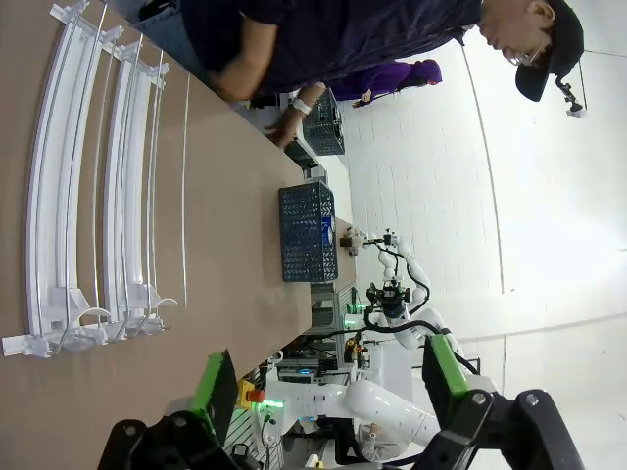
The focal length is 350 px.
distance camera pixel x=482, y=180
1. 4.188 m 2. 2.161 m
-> 1
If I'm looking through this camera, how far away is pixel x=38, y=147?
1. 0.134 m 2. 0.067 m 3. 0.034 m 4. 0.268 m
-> 4
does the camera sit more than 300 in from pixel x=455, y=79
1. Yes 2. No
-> 2
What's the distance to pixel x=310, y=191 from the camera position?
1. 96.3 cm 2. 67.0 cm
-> 1
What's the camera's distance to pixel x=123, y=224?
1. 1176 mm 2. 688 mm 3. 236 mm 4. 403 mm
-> 4
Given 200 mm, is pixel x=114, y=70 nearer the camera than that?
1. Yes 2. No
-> 2
